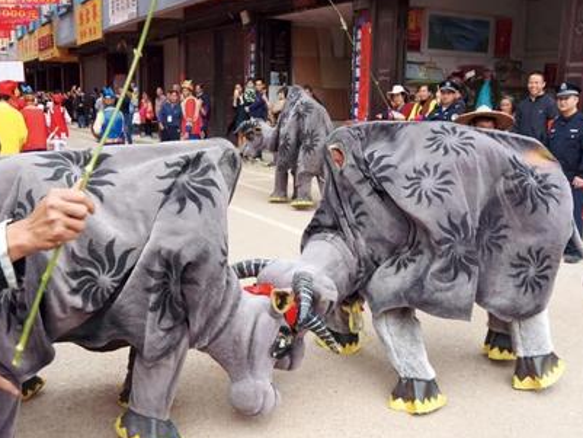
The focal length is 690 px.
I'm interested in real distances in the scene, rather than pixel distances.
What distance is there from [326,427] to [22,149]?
5.13 meters

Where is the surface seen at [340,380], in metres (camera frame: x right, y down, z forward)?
(0.26, 0.85, 3.61)

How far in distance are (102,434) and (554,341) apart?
2764 millimetres

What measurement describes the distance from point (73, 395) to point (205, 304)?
1.16 meters

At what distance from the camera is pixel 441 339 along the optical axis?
4250mm

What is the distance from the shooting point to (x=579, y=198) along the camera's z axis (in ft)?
21.1

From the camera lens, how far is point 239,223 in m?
7.50

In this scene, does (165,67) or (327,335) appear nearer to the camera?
(327,335)

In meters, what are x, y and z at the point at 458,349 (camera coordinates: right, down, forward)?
(0.99, 0.78, 4.10)

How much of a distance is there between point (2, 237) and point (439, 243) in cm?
235

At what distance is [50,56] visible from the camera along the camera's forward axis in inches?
1046

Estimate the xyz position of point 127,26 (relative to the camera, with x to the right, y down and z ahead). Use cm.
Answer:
(-427, -497, 1787)

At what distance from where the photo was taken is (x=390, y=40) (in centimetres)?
1035

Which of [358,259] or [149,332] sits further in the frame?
[358,259]

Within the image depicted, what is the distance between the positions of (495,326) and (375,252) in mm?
1023

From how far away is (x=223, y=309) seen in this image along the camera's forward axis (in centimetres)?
272

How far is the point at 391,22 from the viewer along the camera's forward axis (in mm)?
10274

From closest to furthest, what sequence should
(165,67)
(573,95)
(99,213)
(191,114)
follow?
(99,213) → (573,95) → (191,114) → (165,67)

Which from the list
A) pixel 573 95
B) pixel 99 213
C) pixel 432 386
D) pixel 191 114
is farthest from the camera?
pixel 191 114

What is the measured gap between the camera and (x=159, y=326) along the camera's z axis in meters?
2.54

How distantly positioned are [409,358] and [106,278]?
158 cm

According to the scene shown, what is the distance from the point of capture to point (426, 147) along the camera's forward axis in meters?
3.29

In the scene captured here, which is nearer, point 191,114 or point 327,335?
point 327,335
